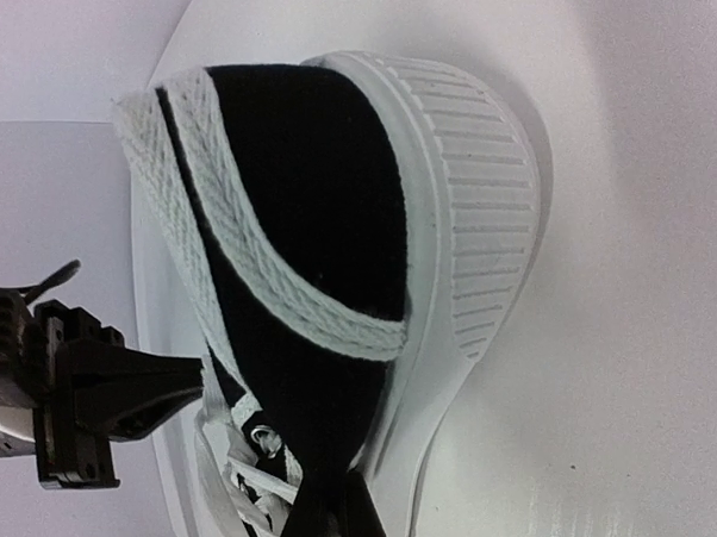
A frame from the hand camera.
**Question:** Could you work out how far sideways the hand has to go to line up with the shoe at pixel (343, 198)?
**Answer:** 2 mm right

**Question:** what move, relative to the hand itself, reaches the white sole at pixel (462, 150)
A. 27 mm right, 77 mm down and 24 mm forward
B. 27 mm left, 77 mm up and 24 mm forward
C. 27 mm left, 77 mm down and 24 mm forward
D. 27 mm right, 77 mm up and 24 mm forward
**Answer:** D.

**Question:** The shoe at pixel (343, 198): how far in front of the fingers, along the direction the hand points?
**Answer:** 10 mm

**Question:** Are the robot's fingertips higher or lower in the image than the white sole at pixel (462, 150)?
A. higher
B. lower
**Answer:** B.

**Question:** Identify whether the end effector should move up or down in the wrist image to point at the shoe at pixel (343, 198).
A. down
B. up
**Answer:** B.

